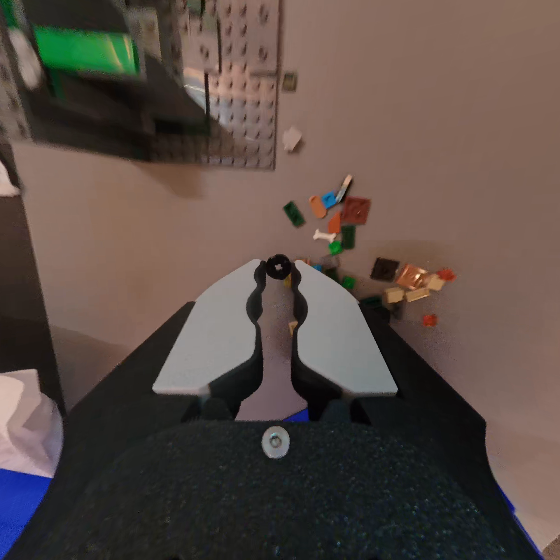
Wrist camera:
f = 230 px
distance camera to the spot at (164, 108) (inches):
4.8
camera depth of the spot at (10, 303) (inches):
7.9
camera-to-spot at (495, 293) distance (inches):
6.9
